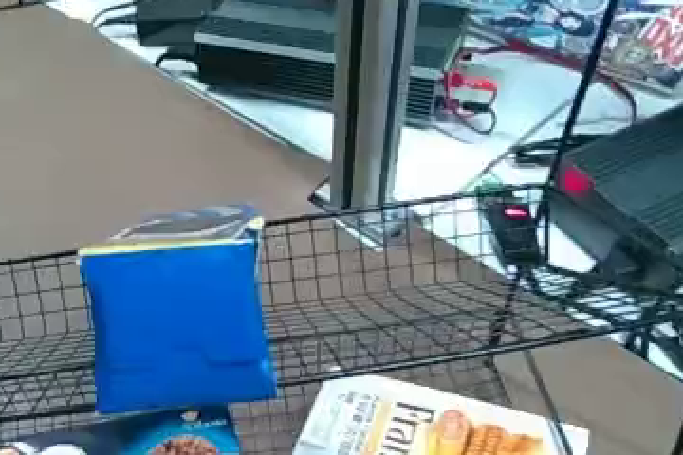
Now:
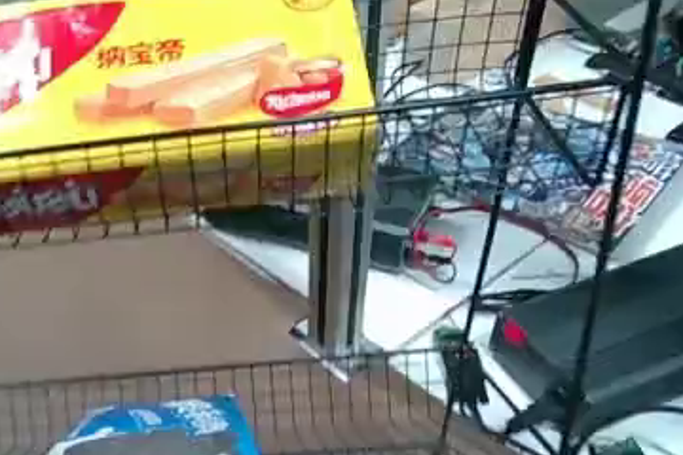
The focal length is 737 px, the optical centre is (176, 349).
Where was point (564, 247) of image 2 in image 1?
[617, 86]
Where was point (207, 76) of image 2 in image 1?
out of view
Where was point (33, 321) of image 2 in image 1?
[9, 203]
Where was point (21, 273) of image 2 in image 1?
out of view
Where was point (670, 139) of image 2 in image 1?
out of view
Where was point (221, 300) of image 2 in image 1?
[225, 167]
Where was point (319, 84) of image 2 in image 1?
out of view
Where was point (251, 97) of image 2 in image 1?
out of view
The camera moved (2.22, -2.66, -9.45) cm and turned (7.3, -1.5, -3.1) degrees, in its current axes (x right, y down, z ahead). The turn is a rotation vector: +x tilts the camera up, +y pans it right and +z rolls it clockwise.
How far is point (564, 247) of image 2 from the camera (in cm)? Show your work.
Same point in image 1: (617, 86)
Lens distortion: small
With the camera's turn undone = (617, 86) rotated by (-7.3, 1.5, 3.1) degrees = (639, 208)
Parallax in x = 639 - 564 = 75 px
Pixels from centre = 639 - 176 = 463 px
Depth = (focal length × move right - pixels from centre × move ahead) / parallax = (737 × 2.22 - 463 × (-9.45)) / 75 = (1636.14 - (-4375.35)) / 75 = 6011.49 / 75 = 80.2 cm
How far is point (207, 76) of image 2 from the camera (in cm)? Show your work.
Same point in image 1: out of view, so can't triangulate
Depth ≈ 28.9 cm
